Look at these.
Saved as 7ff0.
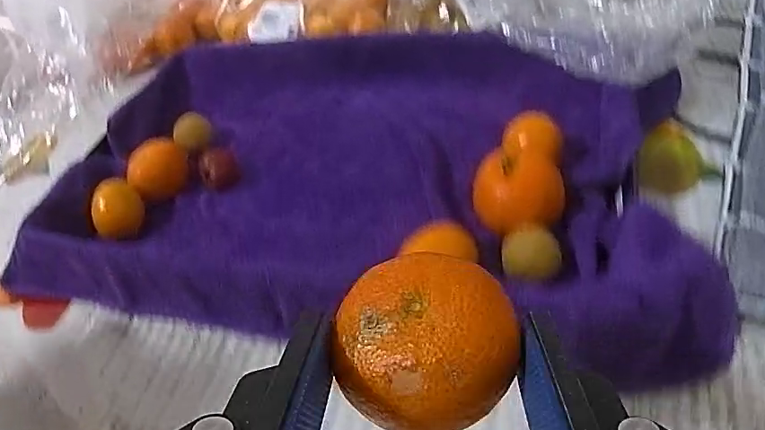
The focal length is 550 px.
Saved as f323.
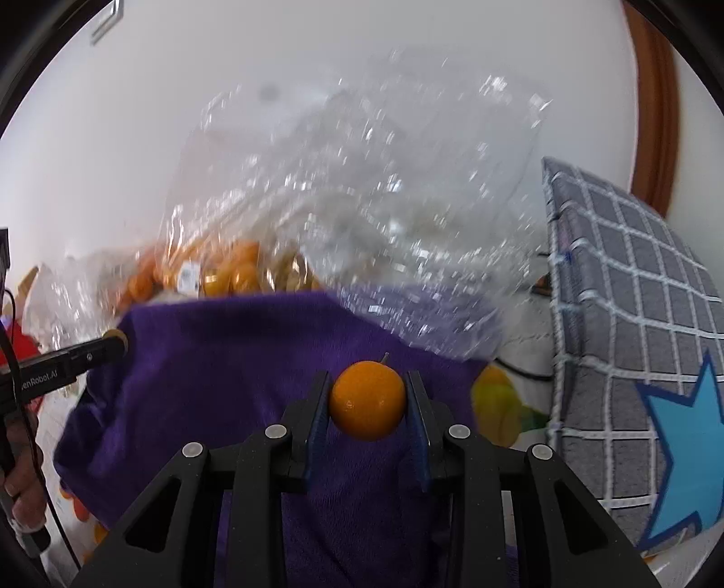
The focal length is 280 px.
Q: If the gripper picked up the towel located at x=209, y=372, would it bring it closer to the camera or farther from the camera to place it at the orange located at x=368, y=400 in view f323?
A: Closer
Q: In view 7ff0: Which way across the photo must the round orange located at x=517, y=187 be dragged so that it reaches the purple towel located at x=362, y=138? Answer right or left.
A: Left
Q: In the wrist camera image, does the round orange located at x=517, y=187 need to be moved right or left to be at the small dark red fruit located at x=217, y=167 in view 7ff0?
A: Left
